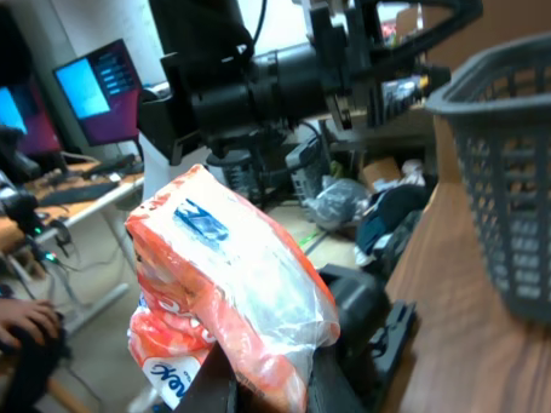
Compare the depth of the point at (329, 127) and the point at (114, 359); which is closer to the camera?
point at (114, 359)
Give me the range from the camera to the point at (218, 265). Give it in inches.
3.7
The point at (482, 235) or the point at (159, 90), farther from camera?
point at (482, 235)
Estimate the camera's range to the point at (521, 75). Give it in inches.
20.8
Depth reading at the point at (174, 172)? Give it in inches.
15.2
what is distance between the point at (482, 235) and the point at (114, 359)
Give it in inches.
74.7
